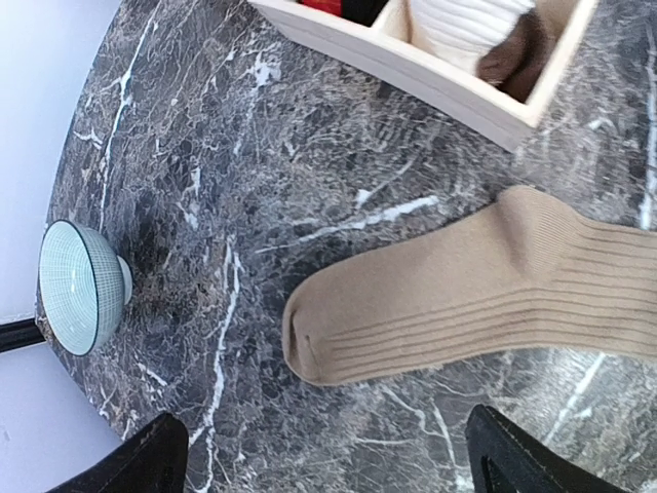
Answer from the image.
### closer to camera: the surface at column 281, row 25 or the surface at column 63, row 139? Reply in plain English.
In the comparison between the surface at column 281, row 25 and the surface at column 63, row 139, the closer to the camera is the surface at column 281, row 25.

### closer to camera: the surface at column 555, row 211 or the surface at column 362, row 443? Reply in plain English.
In the comparison between the surface at column 555, row 211 and the surface at column 362, row 443, the closer to the camera is the surface at column 555, row 211.

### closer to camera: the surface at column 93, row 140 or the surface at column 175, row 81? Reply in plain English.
In the comparison between the surface at column 93, row 140 and the surface at column 175, row 81, the closer to the camera is the surface at column 175, row 81.

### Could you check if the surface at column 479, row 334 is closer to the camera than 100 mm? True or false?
false

